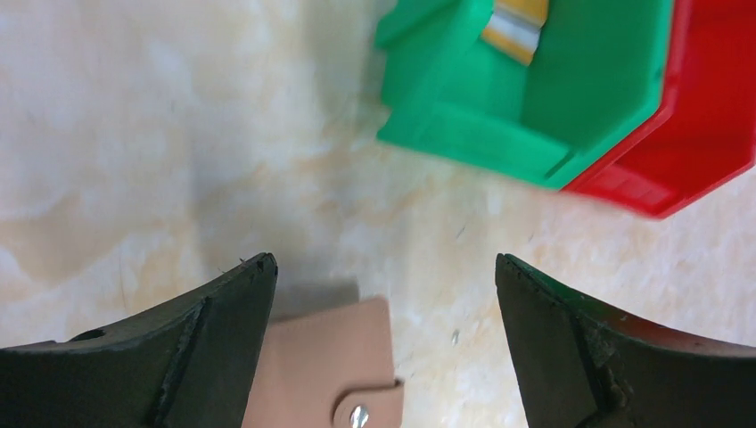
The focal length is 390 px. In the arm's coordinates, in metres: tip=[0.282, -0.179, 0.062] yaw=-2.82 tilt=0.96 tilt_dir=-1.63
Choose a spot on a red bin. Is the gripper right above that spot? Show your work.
Red bin: pixel (688, 149)
Going straight down, the gripper lands at: (337, 251)
Gap right in the picture ≈ 0.244 m
Gap up in the picture ≈ 0.064 m
Picture right, in the arm's axes = (cos(yaw), sin(yaw)) = (cos(-2.82), sin(-2.82)) = (-0.949, -0.316)
Picture up, in the arm's axes = (-sin(yaw), cos(yaw)) = (0.316, -0.949)
Move = gap right · picture right + gap up · picture up = 0.244 · (-0.949, -0.316) + 0.064 · (0.316, -0.949) = (-0.211, -0.138) m
Goal = tip + move = (0.282, -0.179) + (-0.211, -0.138) = (0.071, -0.317) m
Length of the move = √((-0.211)² + (-0.138)²) = 0.252 m
Lined up (within 0.02 m)? 0.252 ≥ 0.02, so no
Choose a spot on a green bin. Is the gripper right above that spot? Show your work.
Green bin: pixel (502, 135)
Going straight down, the gripper lands at: (337, 251)
Gap right in the picture ≈ 0.067 m
Gap up in the picture ≈ 0.057 m
Picture right, in the arm's axes = (cos(yaw), sin(yaw)) = (cos(-2.82), sin(-2.82)) = (-0.949, -0.316)
Picture up, in the arm's axes = (-sin(yaw), cos(yaw)) = (0.316, -0.949)
Move = gap right · picture right + gap up · picture up = 0.067 · (-0.949, -0.316) + 0.057 · (0.316, -0.949) = (-0.046, -0.075) m
Goal = tip + move = (0.282, -0.179) + (-0.046, -0.075) = (0.236, -0.254) m
Length of the move = √((-0.046)² + (-0.075)²) = 0.088 m
Lined up (within 0.02 m)? 0.088 ≥ 0.02, so no
